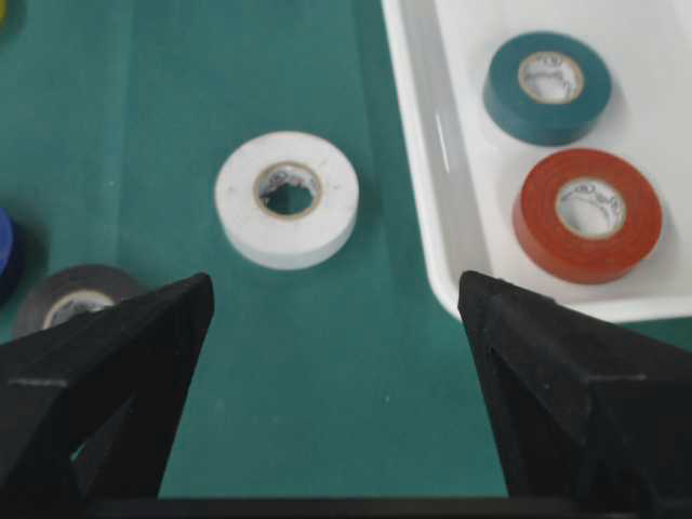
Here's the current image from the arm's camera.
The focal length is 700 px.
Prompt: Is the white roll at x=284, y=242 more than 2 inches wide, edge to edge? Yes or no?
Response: yes

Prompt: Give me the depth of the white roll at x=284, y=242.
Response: Somewhere near 14.1 inches.

